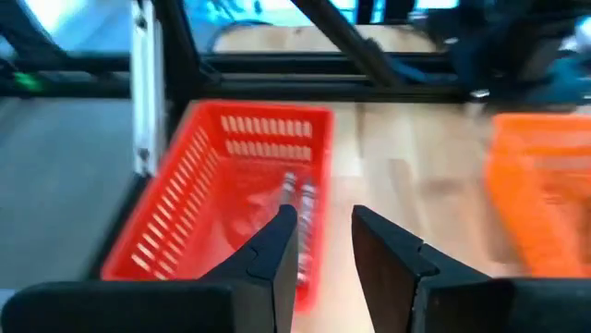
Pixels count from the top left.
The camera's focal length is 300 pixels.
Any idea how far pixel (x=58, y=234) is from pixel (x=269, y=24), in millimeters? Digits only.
384
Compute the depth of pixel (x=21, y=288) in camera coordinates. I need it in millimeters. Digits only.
211
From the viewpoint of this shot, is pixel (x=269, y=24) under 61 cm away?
yep
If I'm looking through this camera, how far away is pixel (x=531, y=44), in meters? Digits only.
0.275
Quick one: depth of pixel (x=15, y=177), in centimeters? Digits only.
27.9
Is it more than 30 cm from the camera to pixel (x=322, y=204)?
nope
